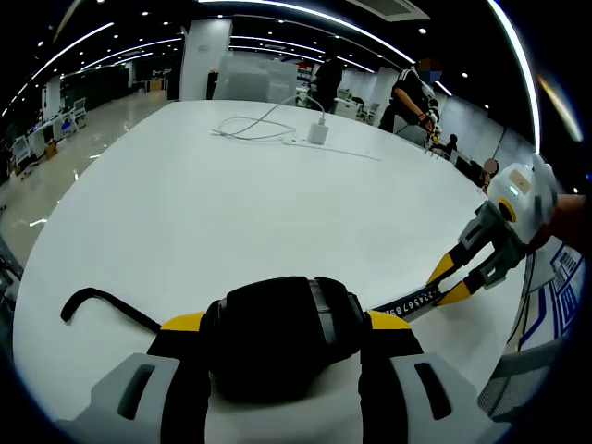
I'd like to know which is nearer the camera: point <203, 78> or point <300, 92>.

Point <300, 92>.

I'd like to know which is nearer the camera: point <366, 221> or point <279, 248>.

Point <279, 248>.

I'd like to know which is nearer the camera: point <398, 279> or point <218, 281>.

Point <218, 281>.

